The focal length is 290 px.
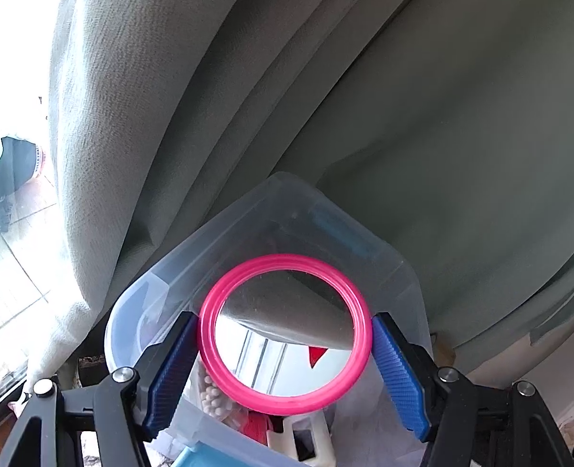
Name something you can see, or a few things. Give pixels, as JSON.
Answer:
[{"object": "round mirror", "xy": [282, 335]}]

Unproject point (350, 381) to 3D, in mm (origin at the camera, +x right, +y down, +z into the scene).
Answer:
(24, 55, 99)

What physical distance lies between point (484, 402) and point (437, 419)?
0.02m

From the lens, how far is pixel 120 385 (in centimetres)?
6.1

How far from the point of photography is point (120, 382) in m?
0.06

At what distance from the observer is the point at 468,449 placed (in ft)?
0.14

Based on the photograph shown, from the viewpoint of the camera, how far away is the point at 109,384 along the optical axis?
61mm

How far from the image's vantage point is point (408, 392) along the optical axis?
0.231 feet

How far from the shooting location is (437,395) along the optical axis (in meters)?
0.06

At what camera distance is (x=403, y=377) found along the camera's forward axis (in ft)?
0.24

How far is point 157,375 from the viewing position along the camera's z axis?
0.225 ft

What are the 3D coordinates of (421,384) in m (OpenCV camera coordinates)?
(0.037, 0.040, 0.066)

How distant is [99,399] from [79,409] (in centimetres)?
1.0

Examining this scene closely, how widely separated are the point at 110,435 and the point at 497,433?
0.10m
